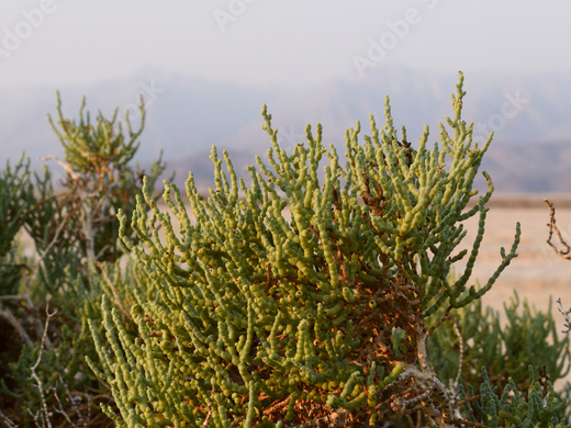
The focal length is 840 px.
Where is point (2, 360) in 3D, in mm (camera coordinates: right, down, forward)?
(-1753, 910, 5381)

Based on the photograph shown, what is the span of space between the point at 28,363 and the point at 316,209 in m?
2.66

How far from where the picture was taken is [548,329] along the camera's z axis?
5.26 m

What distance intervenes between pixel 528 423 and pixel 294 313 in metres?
0.90

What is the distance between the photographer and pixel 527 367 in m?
5.21

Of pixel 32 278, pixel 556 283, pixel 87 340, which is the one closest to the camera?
pixel 87 340

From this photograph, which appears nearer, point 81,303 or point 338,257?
point 338,257

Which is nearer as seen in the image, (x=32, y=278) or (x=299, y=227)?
(x=299, y=227)

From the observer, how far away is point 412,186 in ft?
9.27

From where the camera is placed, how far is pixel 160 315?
119 inches

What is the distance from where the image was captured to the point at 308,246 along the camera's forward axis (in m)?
2.83

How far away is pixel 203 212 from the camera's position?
3.03 m

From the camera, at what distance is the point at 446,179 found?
2.78 metres

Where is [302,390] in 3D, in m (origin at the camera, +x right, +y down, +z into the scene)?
(0.06, 0.60, 2.87)

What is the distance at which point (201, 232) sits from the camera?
305 centimetres

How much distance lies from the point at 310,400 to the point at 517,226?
920 millimetres

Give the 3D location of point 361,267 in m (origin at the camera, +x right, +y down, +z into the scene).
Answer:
(0.26, 0.18, 2.87)

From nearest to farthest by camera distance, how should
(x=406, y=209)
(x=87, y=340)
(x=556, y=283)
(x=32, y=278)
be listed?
(x=406, y=209) < (x=87, y=340) < (x=32, y=278) < (x=556, y=283)

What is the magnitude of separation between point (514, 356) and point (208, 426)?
9.91ft

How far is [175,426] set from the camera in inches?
114

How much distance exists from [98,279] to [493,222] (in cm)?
3278

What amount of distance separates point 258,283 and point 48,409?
7.05ft

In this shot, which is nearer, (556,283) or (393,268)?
(393,268)
